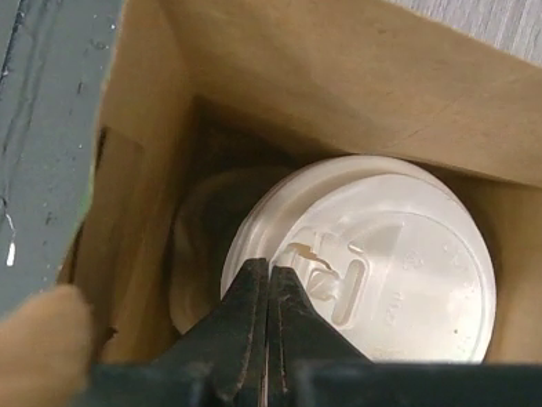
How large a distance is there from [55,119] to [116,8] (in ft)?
0.239

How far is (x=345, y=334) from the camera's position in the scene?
15.5cm

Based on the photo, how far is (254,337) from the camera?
0.304ft

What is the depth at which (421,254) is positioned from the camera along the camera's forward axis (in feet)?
0.515

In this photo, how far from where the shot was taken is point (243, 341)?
0.293 ft

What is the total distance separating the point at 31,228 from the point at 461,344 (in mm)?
255

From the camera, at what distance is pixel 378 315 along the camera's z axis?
15.7 centimetres

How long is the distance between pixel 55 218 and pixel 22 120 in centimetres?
5.9

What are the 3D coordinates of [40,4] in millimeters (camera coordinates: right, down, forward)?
(-130, -112, 308)

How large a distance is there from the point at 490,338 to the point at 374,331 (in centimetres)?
3.6

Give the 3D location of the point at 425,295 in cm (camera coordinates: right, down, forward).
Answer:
(4.6, 2.7, 15.9)

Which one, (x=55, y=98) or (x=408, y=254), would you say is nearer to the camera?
(x=408, y=254)

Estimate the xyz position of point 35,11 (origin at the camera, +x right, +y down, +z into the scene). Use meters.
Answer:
(-0.133, -0.108, 0.308)

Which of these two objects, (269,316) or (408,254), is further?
(408,254)

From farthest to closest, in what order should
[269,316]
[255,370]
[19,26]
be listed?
[19,26]
[269,316]
[255,370]

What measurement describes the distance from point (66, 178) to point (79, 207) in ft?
0.060

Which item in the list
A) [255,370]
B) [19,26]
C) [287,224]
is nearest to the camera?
[255,370]

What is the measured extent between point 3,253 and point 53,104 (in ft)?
0.302

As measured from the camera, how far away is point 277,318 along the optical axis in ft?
0.338

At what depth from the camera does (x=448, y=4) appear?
0.343 meters

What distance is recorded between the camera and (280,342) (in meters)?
0.090

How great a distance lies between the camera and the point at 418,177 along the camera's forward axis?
153 millimetres

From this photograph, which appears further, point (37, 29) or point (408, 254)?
point (37, 29)
